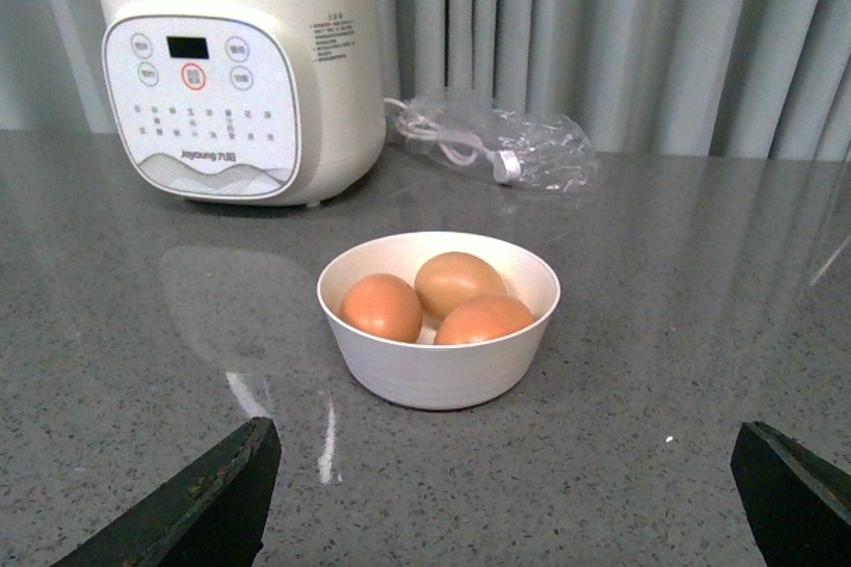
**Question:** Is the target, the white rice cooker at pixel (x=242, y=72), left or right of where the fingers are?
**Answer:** left

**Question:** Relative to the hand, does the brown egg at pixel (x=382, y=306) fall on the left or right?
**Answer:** left

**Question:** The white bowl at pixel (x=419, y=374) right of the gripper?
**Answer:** no

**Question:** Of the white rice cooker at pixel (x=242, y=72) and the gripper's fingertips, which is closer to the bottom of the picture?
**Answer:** the gripper's fingertips

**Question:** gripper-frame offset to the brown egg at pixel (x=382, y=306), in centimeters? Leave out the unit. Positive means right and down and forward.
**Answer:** -4.1, 6.4, 15.9

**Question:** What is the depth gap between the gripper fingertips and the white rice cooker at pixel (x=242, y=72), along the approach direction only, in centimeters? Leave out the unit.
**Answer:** 35.6

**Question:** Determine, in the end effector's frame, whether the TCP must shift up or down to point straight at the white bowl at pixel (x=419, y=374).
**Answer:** down

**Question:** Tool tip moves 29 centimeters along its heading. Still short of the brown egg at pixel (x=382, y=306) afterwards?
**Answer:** no

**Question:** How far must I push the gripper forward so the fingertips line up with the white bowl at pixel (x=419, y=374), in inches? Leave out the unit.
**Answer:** 4.7

